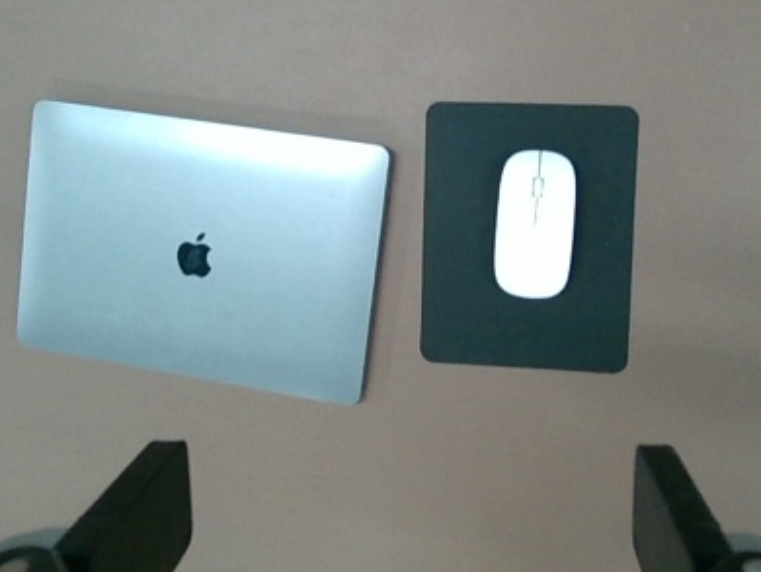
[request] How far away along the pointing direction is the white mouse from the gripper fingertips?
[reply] About 16.5 inches.
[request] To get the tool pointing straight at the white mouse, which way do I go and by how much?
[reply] Right 2.7 inches / up 1.6 inches.
